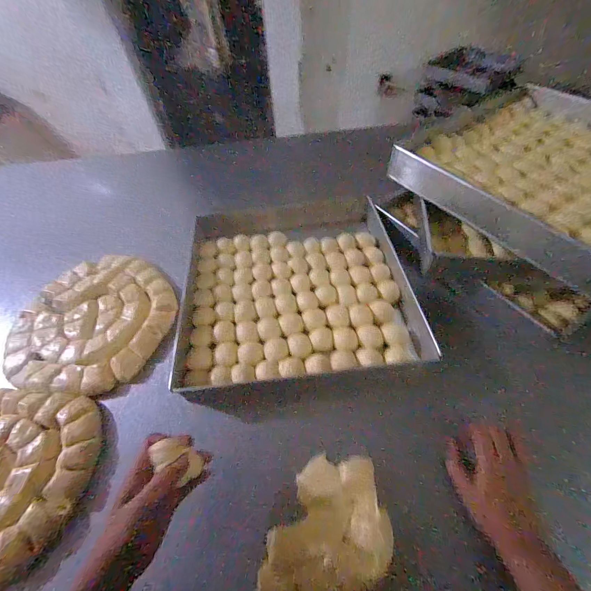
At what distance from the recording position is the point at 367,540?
0.33m

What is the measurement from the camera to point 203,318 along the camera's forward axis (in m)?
0.52

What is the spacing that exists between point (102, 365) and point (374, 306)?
1.637 feet

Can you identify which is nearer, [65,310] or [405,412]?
[405,412]

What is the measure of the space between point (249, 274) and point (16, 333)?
1.565 ft

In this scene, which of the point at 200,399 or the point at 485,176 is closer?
the point at 200,399

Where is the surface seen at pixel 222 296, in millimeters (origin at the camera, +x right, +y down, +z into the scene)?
(-145, 2, 551)

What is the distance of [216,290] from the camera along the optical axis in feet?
1.83

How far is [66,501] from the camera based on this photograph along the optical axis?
0.39 m

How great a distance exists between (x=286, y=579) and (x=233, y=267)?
491 millimetres

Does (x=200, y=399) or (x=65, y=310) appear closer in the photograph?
(x=200, y=399)

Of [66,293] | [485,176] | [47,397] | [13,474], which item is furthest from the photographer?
[66,293]

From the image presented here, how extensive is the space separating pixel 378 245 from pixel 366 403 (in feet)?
1.13

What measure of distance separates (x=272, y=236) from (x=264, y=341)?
26.5 cm

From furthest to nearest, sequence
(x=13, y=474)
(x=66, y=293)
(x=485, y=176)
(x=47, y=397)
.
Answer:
(x=66, y=293), (x=485, y=176), (x=47, y=397), (x=13, y=474)

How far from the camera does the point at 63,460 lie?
0.40m

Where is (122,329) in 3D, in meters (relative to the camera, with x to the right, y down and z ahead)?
(-0.327, 0.064, 0.524)

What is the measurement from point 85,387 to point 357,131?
2.421ft

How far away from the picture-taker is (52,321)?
547mm

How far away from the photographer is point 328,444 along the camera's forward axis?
40.0 cm

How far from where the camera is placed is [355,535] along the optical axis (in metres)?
0.33

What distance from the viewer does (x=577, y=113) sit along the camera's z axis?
59.1 cm

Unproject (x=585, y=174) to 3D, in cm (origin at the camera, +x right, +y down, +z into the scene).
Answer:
(52.0, -21.7, 49.8)
